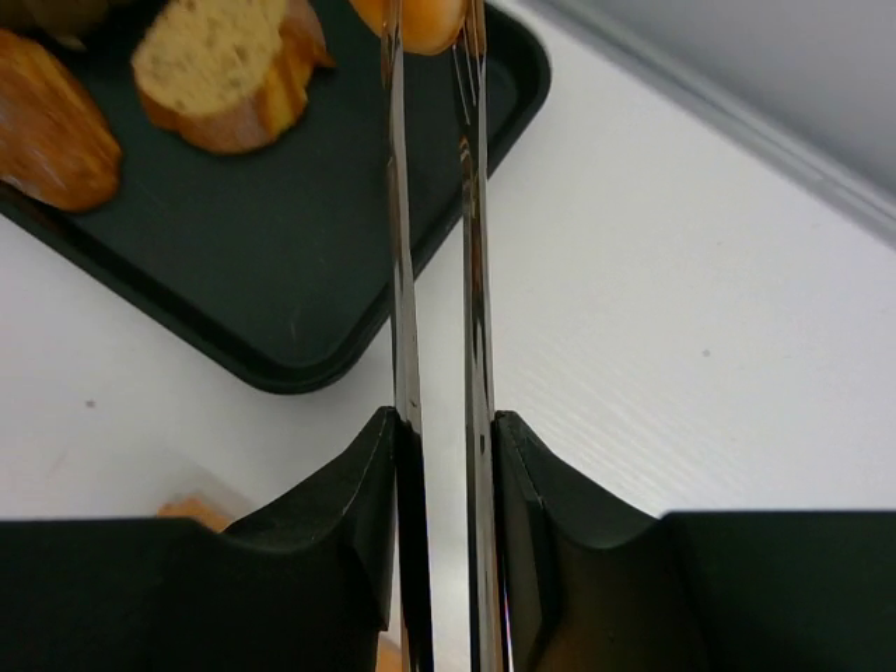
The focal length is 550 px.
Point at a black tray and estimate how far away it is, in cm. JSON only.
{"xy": [256, 252], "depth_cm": 28.8}
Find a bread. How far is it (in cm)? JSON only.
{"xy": [221, 66], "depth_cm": 28.2}
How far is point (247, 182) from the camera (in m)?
0.296
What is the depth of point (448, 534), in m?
0.265
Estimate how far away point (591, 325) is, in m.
0.294
